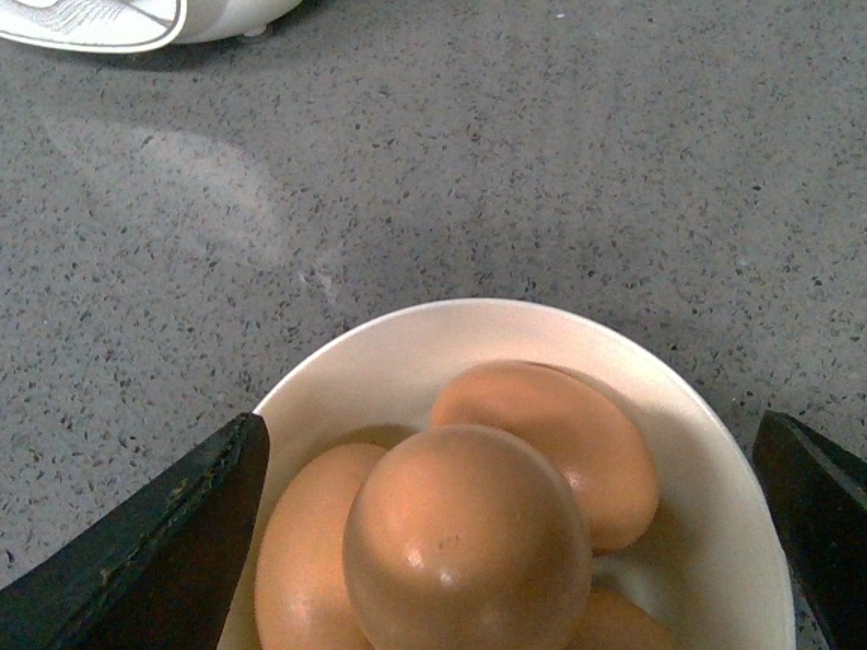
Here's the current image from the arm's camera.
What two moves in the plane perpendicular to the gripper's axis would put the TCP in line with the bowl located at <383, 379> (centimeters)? Move 2.5 centimeters to the left and 2.2 centimeters down.
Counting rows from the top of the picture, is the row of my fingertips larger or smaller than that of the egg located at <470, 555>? The row number is smaller for the fingertips.
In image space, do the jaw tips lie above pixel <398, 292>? No.
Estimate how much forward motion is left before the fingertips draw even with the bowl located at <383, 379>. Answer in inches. It's 1.6 inches.
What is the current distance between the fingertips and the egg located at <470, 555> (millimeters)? 22 millimeters away.
